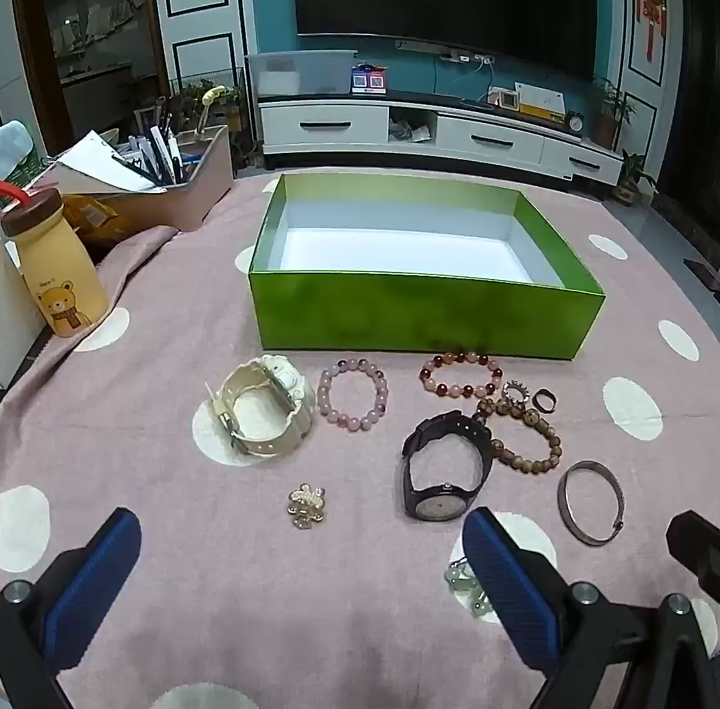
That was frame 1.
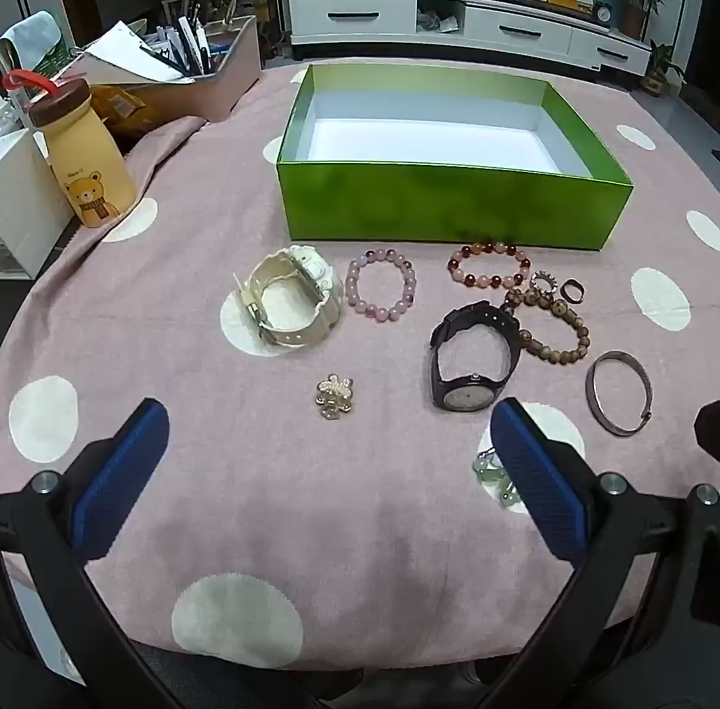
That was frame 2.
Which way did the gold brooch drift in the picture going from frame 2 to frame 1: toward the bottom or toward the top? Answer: Toward the bottom.
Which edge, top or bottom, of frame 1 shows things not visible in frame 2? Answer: Top.
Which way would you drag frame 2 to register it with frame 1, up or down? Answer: Down.
